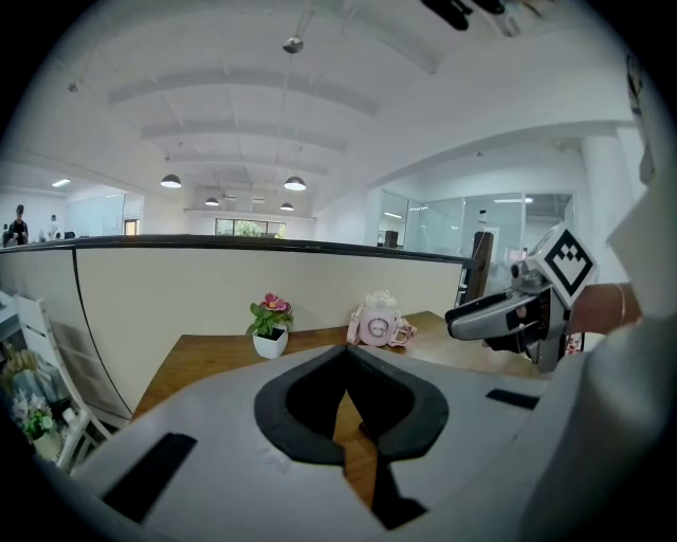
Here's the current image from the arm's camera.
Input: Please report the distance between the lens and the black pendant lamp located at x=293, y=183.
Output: 312.8 centimetres.
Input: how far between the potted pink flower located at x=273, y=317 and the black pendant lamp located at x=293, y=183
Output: Just about 349.5 centimetres.
